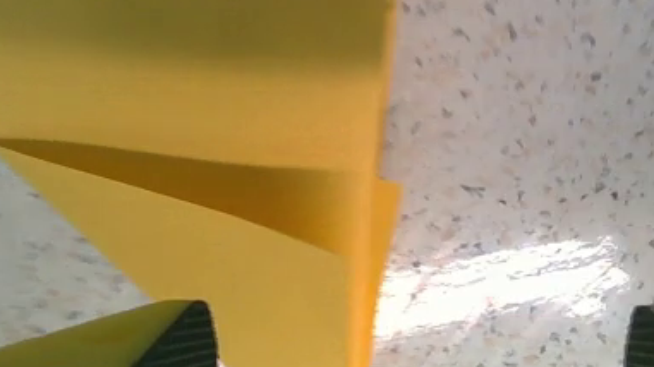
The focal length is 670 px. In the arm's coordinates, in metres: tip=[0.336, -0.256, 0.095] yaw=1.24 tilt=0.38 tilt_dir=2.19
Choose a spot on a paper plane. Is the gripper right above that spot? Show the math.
Paper plane: pixel (187, 6)
Spot straight below the gripper: (358, 193)
Error right in the picture ≈ -0.037 m
Error up in the picture ≈ 0.042 m
Picture right, in the arm's axes = (cos(yaw), sin(yaw)) = (cos(1.24), sin(1.24)) = (0.325, 0.946)
Picture up, in the arm's axes = (-sin(yaw), cos(yaw)) = (-0.946, 0.325)
Move = error right × picture right + error up × picture up = -0.037 × (0.325, 0.946) + 0.042 × (-0.946, 0.325) = (-0.052, -0.021) m
Target = tip + move = (0.336, -0.256) + (-0.052, -0.021) = (0.284, -0.277) m
Distance to move = √((-0.052)² + (-0.021)²) = 0.056 m
Lined up (within 0.02 m)? 0.056 ≥ 0.02, so no
